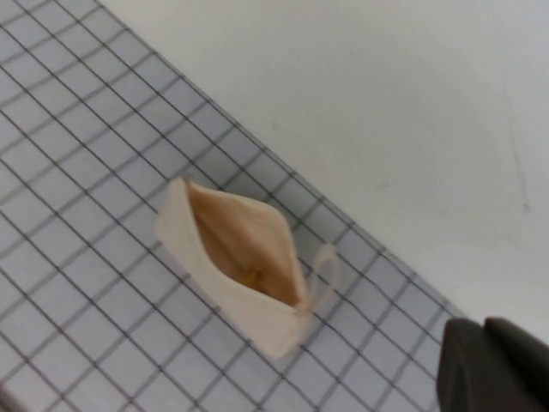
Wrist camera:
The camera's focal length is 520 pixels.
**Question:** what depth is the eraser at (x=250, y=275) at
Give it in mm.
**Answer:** 543 millimetres.

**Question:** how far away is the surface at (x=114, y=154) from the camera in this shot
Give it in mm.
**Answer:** 571 millimetres.

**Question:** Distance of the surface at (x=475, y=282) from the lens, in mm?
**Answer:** 547 millimetres.

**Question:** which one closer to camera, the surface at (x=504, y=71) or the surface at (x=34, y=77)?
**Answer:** The surface at (x=504, y=71).

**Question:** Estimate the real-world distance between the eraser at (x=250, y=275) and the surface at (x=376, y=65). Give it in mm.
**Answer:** 242 millimetres.

